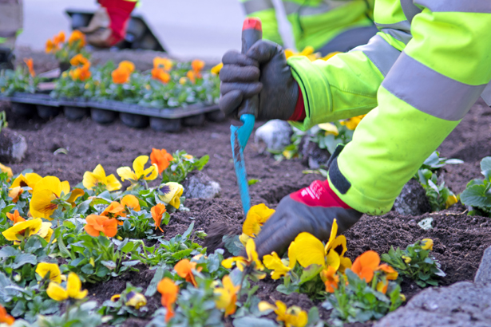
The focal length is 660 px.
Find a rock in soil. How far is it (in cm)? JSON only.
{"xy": [412, 199], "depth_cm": 95.8}
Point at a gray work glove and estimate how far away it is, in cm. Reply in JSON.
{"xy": [259, 81], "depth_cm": 76.5}
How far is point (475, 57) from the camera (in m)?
0.62
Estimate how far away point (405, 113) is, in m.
0.64
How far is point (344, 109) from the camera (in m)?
0.86
